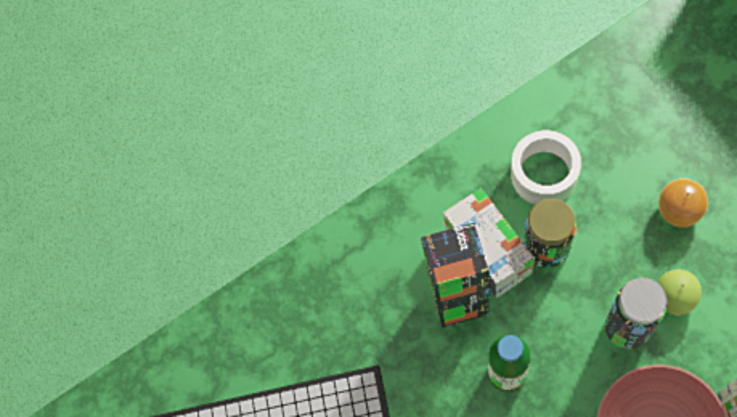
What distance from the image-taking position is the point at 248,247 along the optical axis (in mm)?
2310

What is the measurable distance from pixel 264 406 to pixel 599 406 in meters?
0.456

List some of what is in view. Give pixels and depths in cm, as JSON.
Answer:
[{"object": "jar", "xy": [549, 233], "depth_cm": 124.6}, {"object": "bottle", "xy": [508, 363], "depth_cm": 116.3}]

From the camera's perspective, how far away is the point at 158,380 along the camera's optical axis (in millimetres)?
1352

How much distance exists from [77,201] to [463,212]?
1.383 meters

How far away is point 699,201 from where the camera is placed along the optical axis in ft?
4.227

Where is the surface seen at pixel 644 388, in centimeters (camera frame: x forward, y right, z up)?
(124.4, 37.5, -24.5)

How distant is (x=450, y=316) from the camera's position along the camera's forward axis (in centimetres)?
128.4

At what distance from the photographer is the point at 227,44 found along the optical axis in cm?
252.2

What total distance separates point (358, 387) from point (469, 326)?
0.582 ft

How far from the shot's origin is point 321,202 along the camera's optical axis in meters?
2.329

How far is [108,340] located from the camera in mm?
2267

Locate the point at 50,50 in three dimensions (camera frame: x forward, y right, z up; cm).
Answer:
(257.4, -81.9, 40.8)

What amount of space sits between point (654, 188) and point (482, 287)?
1.156ft

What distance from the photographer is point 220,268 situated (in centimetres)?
229.9
